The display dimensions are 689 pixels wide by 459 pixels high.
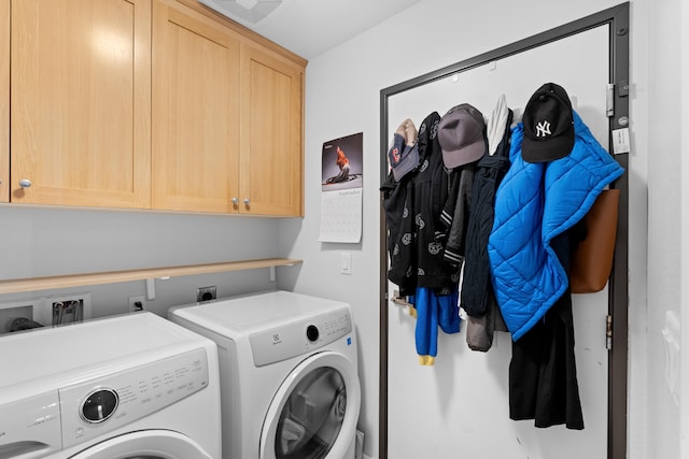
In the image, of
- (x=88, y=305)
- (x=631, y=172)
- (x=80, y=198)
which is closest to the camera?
(x=631, y=172)

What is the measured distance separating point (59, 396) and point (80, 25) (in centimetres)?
128

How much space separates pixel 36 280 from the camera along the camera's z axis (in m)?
1.28

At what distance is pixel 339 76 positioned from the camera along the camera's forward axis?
73.0 inches

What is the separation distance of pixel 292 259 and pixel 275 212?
382 mm

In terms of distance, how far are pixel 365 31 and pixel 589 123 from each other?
1.20m

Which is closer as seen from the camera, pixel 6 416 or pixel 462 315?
pixel 6 416

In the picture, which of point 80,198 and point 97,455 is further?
point 80,198

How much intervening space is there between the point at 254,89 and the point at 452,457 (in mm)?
2062

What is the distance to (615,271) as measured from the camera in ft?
3.39

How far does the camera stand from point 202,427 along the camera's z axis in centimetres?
102

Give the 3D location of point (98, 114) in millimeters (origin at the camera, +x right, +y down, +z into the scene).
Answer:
(-959, -449, 1245)

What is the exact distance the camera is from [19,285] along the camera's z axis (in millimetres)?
1145

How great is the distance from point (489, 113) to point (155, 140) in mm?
1425

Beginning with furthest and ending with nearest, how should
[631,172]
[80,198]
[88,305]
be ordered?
[88,305] → [80,198] → [631,172]

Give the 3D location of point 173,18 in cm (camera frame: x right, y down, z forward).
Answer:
(-77, -96, 145)

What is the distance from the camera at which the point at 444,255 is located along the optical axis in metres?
1.29

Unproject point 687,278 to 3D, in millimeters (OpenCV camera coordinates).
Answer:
(518, 75, 483)

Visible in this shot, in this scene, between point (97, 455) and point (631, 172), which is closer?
point (97, 455)

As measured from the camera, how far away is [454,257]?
1.25 metres

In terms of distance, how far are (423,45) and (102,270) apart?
6.09 ft

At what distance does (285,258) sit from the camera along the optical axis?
2.18 meters

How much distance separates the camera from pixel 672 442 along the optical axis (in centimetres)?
60
